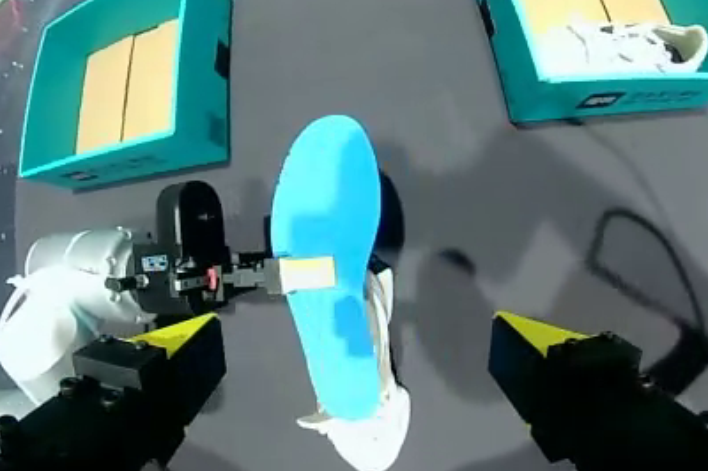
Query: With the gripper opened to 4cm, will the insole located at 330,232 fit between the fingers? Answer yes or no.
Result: no
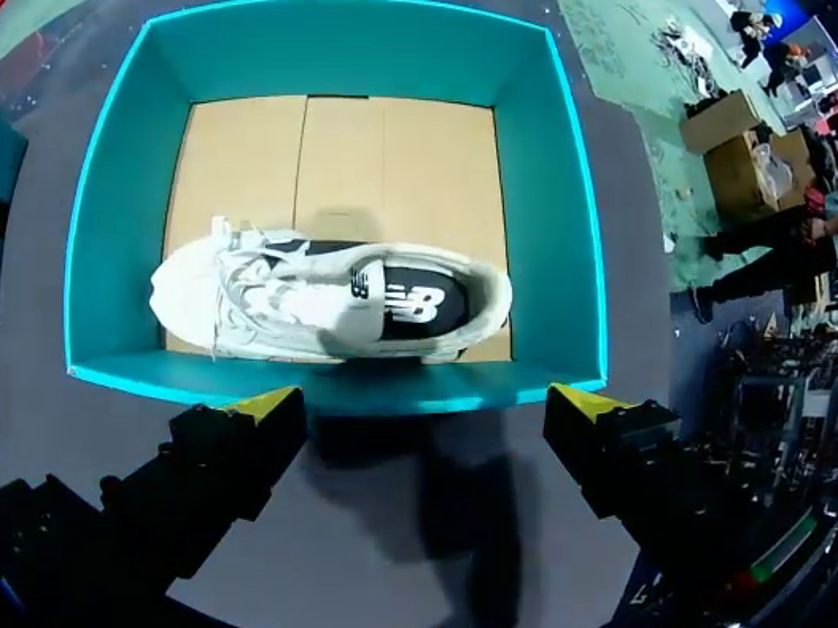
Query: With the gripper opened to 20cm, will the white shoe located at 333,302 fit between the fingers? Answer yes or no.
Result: yes
